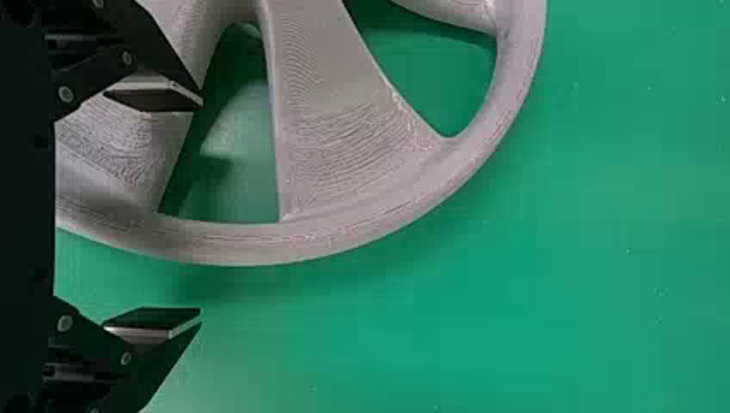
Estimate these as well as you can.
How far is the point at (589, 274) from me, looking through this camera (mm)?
Close to 230 mm.
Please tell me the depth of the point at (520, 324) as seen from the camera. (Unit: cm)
Depth: 22.1 cm.
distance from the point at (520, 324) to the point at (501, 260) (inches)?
Around 1.5 in, point to point.
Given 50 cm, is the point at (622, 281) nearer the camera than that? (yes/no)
yes
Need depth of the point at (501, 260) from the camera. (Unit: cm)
Somewhere near 22.5 cm.
